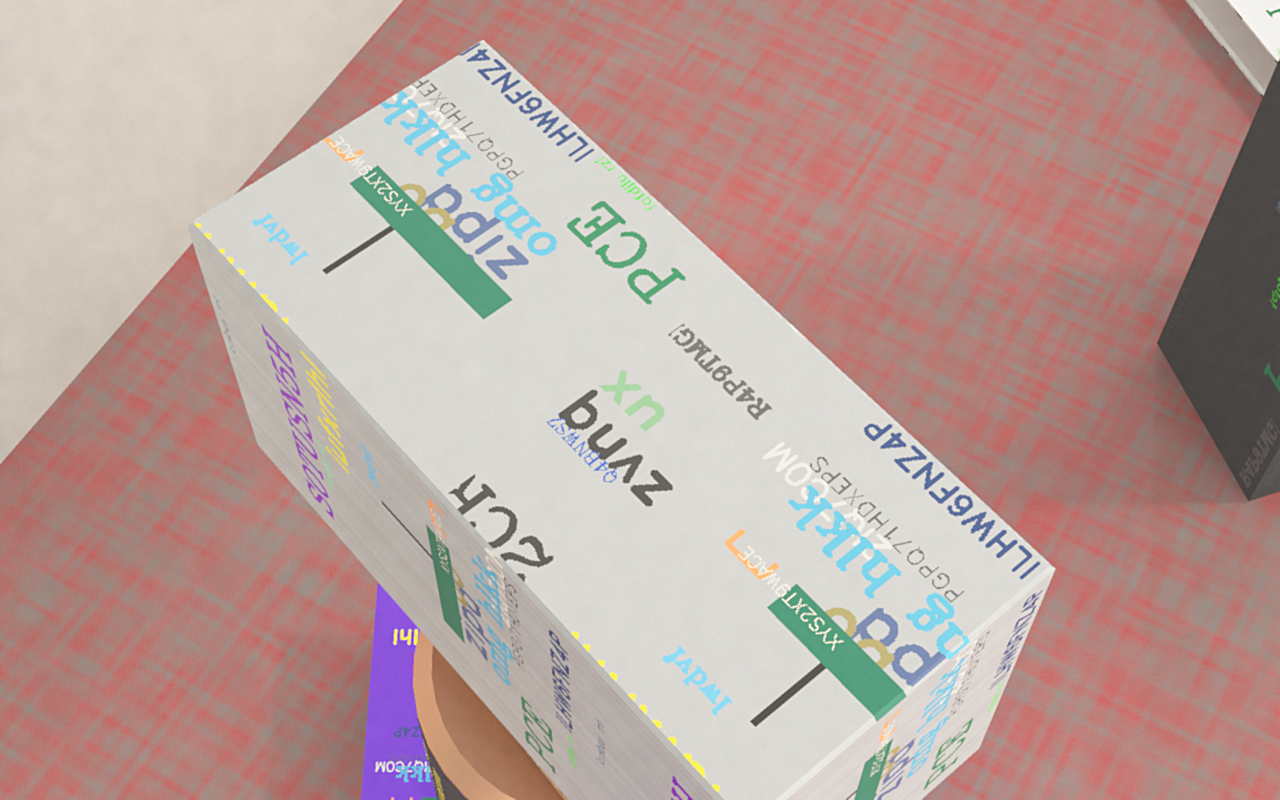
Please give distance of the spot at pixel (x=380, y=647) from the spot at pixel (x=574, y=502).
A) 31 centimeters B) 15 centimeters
A
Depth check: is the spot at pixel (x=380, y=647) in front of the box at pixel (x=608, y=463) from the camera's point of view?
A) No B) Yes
A
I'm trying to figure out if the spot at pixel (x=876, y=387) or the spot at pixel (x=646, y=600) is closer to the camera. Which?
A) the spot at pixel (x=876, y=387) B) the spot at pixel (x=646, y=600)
B
